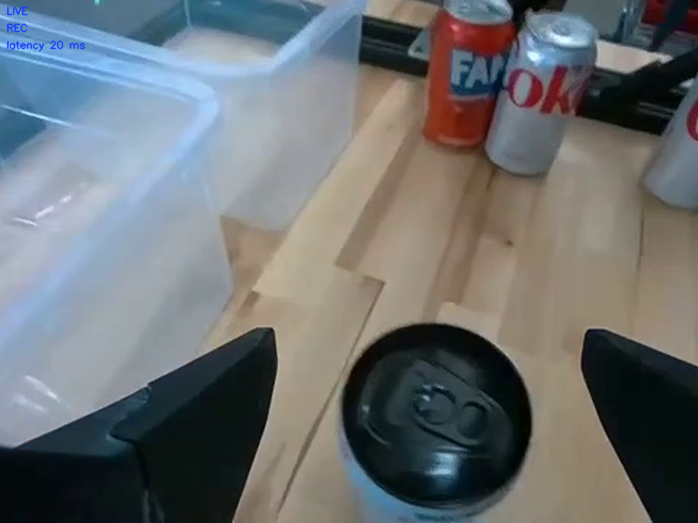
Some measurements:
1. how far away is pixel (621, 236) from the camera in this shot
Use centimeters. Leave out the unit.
37.3
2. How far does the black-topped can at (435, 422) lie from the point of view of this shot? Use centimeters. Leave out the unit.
12.4
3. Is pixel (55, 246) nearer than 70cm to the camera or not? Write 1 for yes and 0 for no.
1
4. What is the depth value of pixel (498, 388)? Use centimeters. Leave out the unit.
12.9
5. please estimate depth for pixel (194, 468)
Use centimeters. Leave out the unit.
7.2
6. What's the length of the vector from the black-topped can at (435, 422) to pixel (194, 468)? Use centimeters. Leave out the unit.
7.0
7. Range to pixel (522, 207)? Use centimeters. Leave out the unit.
39.6
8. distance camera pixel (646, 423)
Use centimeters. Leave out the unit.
8.0
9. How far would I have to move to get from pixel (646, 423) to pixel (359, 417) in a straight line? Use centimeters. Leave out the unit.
7.2
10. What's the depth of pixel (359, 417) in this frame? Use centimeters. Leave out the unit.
12.9
